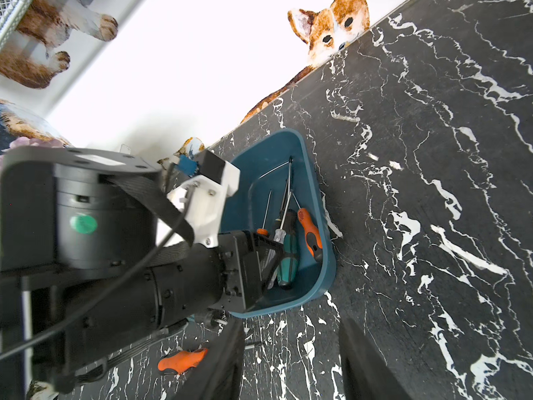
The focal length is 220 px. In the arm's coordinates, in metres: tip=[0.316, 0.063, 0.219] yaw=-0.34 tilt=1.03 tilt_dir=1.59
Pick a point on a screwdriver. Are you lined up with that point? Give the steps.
Screwdriver: pixel (311, 231)
Spot straight below the gripper: (384, 327)
Gap right in the image ~ -0.076 m
Gap up in the image ~ 0.112 m
Image right, in the arm's axes = (cos(yaw), sin(yaw)) = (cos(-0.34), sin(-0.34)) = (0.943, -0.333)
Image up, in the arm's axes = (-sin(yaw), cos(yaw)) = (0.333, 0.943)
Move = gap right * image right + gap up * image up = -0.076 * (0.943, -0.333) + 0.112 * (0.333, 0.943) = (-0.034, 0.131) m
New position = tip + move = (0.316, 0.063) + (-0.034, 0.131) = (0.282, 0.194) m
Distance to move = sqrt((-0.034)**2 + 0.131**2) = 0.135 m
Lined up (within 0.02 m)? 0.135 >= 0.02, so no
